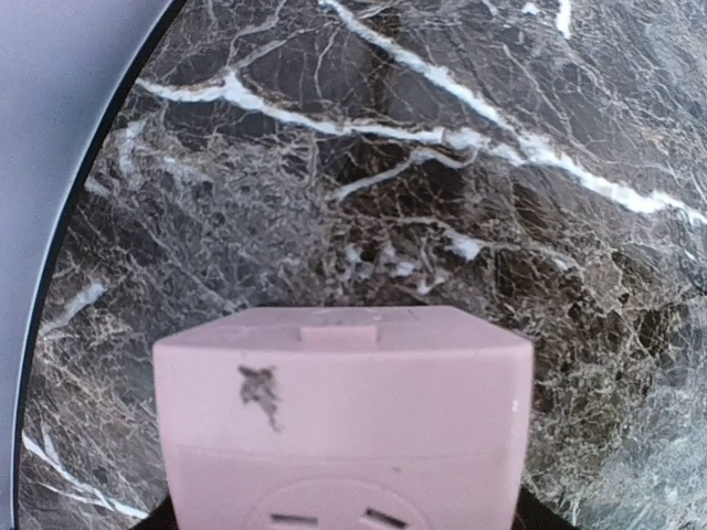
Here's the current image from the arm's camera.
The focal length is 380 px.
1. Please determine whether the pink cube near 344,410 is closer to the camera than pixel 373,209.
yep
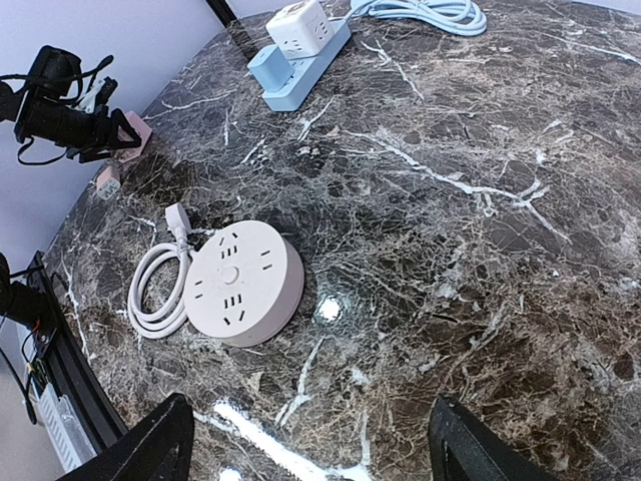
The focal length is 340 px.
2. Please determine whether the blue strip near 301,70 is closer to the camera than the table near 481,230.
nope
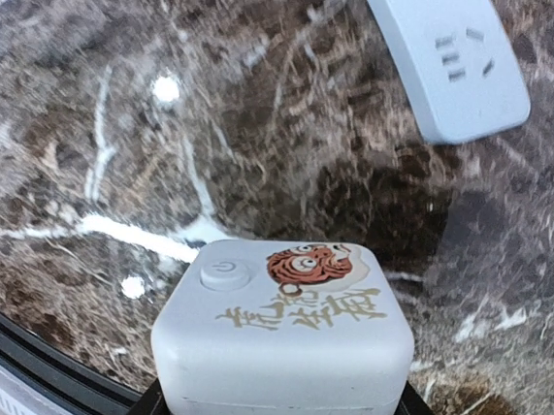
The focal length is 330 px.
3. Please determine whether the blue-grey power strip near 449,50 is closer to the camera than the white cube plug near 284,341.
nope
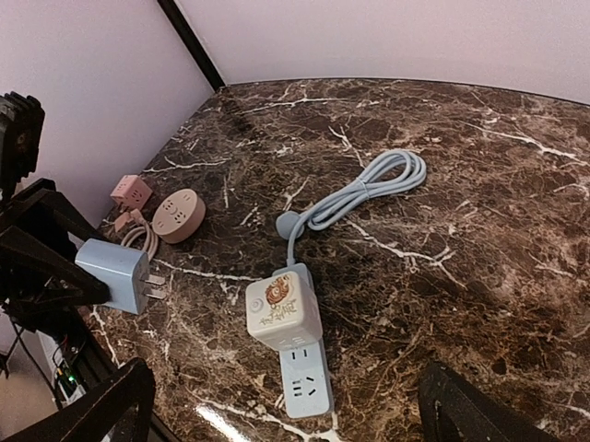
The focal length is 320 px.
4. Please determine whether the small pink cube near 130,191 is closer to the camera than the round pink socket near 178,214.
nope
